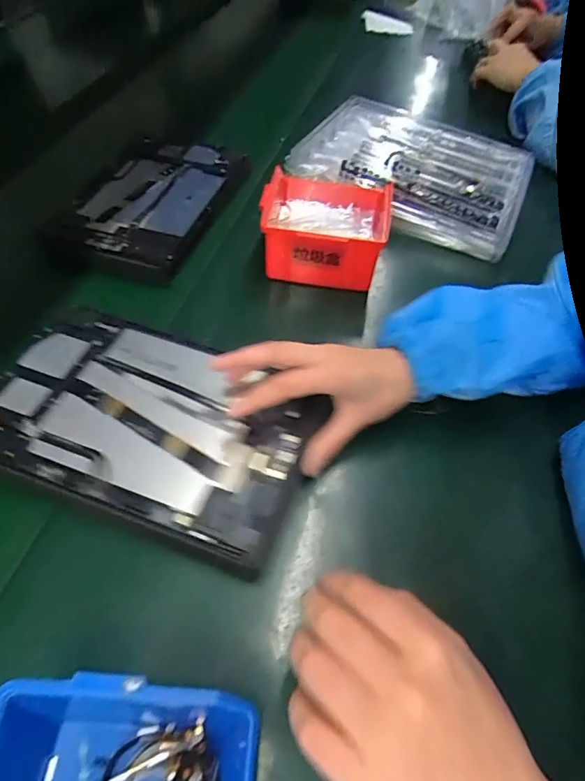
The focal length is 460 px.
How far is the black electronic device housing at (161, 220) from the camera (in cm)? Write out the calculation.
Endpoints: (205, 145), (110, 270)
Actual span ~ 18.8 cm
Span in the image = sqrt((205 - 110)**2 + (270 - 145)**2) = 157 px
Depth = focal length * actual span / span in the image = 460 * 18.8 / 157 = 55.1 cm
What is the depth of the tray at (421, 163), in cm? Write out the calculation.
Endpoints: (293, 146), (517, 220)
Actual span ~ 30.6 cm
Span in the image = sqrt((517 - 293)**2 + (220 - 146)**2) = 236 px
Depth = focal length * actual span / span in the image = 460 * 30.6 / 236 = 59.6 cm
